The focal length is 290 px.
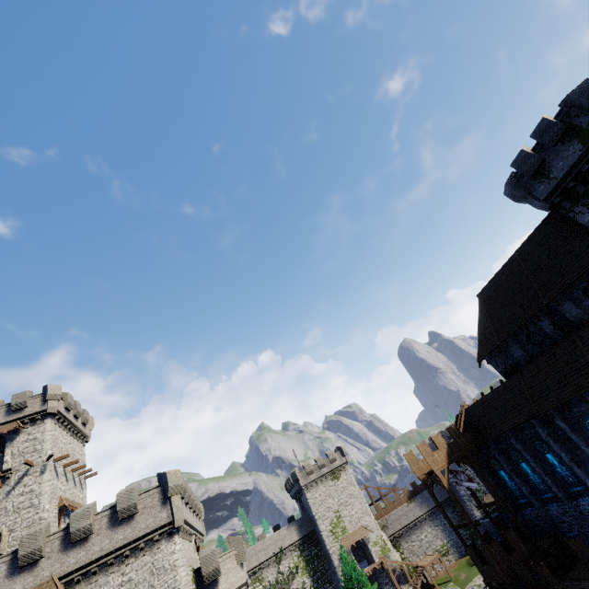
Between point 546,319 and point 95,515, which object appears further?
point 546,319

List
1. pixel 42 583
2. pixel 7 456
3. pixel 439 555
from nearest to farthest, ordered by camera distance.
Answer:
pixel 42 583 < pixel 7 456 < pixel 439 555

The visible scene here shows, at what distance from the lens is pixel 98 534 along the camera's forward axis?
21.7m

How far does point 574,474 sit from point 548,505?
4.82 meters

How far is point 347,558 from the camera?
3475 centimetres

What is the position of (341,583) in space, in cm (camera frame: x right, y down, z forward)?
(732, 4469, 4547)

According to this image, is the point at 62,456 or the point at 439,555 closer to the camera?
the point at 62,456

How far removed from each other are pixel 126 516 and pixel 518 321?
118 feet

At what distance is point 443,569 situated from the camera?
49094mm

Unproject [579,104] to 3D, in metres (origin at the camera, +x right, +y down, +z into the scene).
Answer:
(18.45, -12.31, 19.08)

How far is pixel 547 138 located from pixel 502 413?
75.3ft

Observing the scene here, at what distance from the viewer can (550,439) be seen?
76.2 feet

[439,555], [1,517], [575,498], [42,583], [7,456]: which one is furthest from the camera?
[439,555]

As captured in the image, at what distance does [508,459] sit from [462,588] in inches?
1142

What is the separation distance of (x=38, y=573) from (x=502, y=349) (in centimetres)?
4078

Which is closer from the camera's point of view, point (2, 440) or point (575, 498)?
point (575, 498)

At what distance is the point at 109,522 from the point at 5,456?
15.7 m

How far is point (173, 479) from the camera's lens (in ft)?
79.6

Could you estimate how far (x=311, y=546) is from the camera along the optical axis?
50.3 metres

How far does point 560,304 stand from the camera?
2319 centimetres

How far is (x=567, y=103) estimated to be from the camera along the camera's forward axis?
64.6 feet

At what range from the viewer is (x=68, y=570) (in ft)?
66.4

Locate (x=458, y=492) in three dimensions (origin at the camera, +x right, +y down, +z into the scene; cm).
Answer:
(2956, 3569, 5300)
